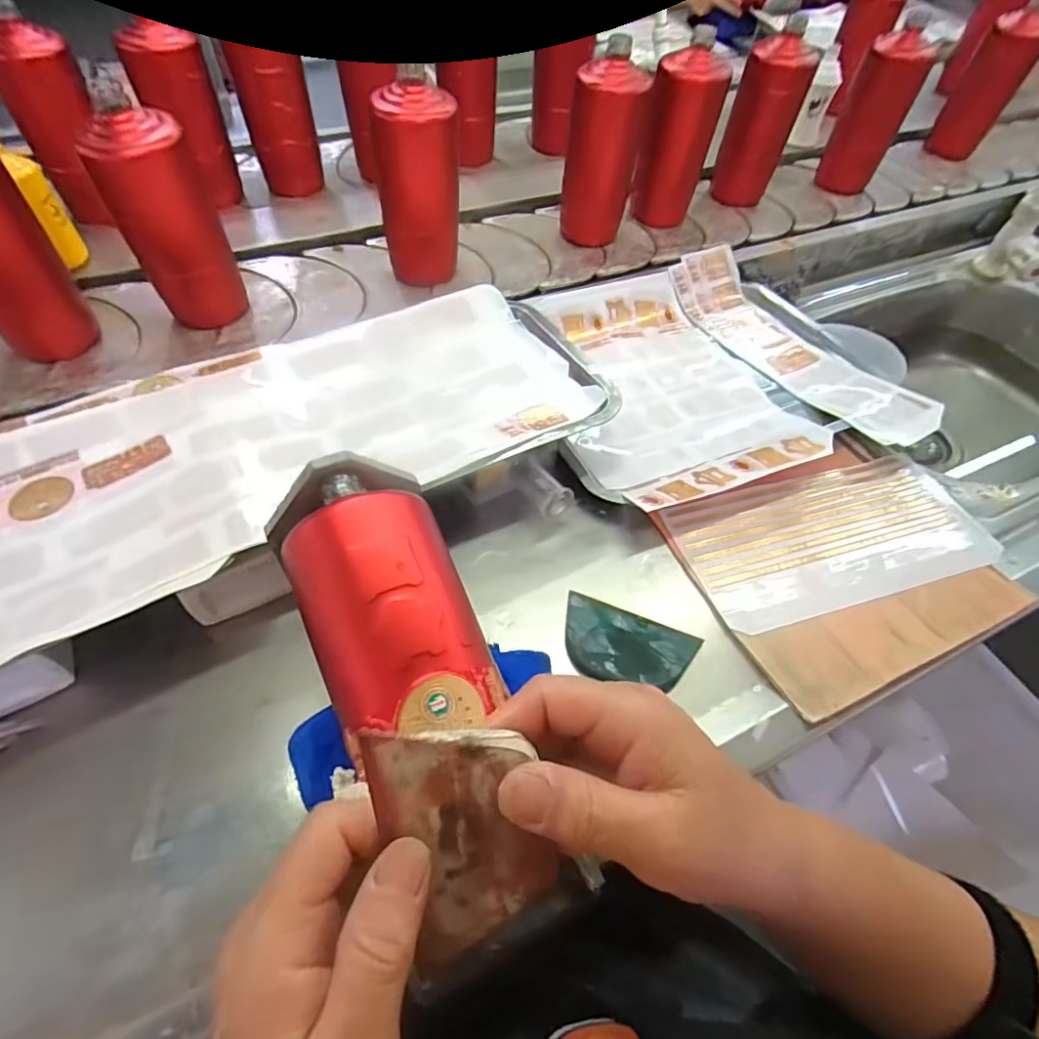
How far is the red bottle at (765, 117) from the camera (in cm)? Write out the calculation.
Edges: (795, 31), (725, 205)
True span ≈ 23.7 cm
Apparent span = √((795 - 725)² + (205 - 31)²) = 188 px
Focal length ≈ 550 px
Depth = focal length · true span / apparent span = 550 · 23.7 / 188 = 69.3 cm
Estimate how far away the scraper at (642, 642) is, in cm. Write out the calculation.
Edges: (566, 607), (696, 656)
True span ≈ 9.8 cm
Apparent span = √((696 - 566)² + (656 - 607)²) = 139 px
Depth = focal length · true span / apparent span = 550 · 9.8 / 139 = 38.8 cm
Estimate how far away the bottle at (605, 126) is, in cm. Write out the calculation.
Edges: (624, 33), (581, 246)
True span ≈ 24.8 cm
Apparent span = √((624 - 581)² + (246 - 33)²) = 217 px
Depth = focal length · true span / apparent span = 550 · 24.8 / 217 = 62.9 cm
